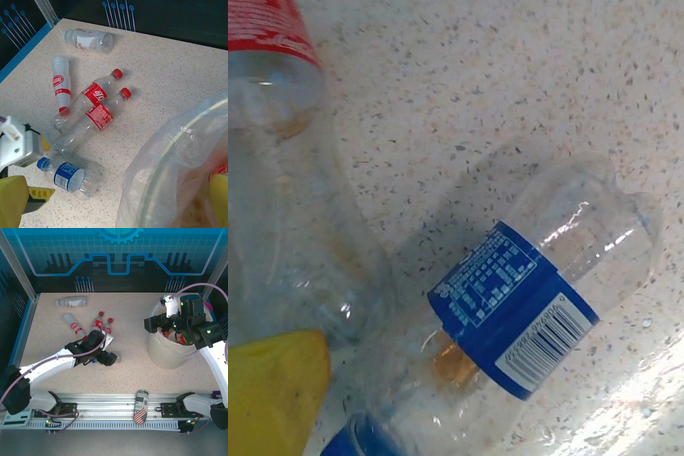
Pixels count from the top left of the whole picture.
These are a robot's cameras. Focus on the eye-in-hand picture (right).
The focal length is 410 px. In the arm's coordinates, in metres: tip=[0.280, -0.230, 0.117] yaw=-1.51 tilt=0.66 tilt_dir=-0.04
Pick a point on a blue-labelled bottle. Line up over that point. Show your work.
Blue-labelled bottle: at (518, 304)
Spot straight below the gripper: (509, 330)
Gap right in the image ≈ 0.004 m
Gap up in the image ≈ 0.009 m
Image right, in the arm's axes = (cos(yaw), sin(yaw)) = (cos(-1.51), sin(-1.51)) = (0.061, -0.998)
Image up, in the arm's axes = (-sin(yaw), cos(yaw)) = (0.998, 0.061)
Move = gap right * image right + gap up * image up = 0.004 * (0.061, -0.998) + 0.009 * (0.998, 0.061) = (0.009, -0.003) m
New position = tip + move = (0.280, -0.230) + (0.009, -0.003) = (0.289, -0.233) m
Length of the move = sqrt(0.009^2 + (-0.003)^2) = 0.009 m
Lined up before the move (within 0.02 m)? 0.009 < 0.02, so yes
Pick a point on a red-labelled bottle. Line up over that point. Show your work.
Red-labelled bottle: at (251, 112)
Spot straight below the gripper: (509, 330)
Gap right in the image ≈ -0.099 m
Gap up in the image ≈ 0.079 m
Image right, in the arm's axes = (cos(yaw), sin(yaw)) = (cos(-1.51), sin(-1.51)) = (0.061, -0.998)
Image up, in the arm's axes = (-sin(yaw), cos(yaw)) = (0.998, 0.061)
Move = gap right * image right + gap up * image up = -0.099 * (0.061, -0.998) + 0.079 * (0.998, 0.061) = (0.073, 0.104) m
New position = tip + move = (0.280, -0.230) + (0.073, 0.104) = (0.353, -0.126) m
Length of the move = sqrt(0.073^2 + 0.104^2) = 0.127 m
Lined up before the move (within 0.02 m)? 0.127 >= 0.02, so no
